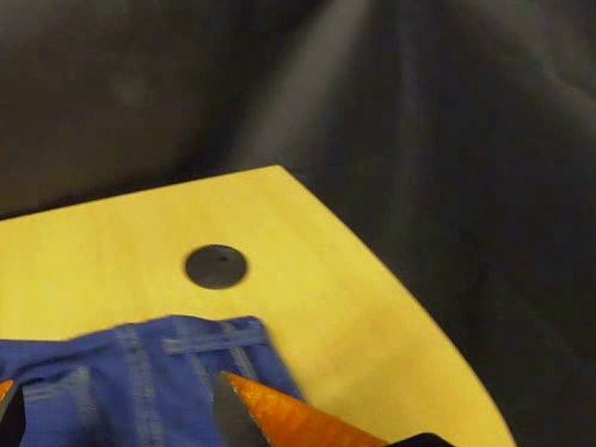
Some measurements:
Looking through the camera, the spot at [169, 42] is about 325 mm away.
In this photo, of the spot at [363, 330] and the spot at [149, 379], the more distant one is the spot at [363, 330].
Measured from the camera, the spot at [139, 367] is 188 mm away.
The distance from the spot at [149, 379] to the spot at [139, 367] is 11 mm.
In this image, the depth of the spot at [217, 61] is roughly 379 mm.
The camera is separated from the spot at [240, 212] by 379 mm.
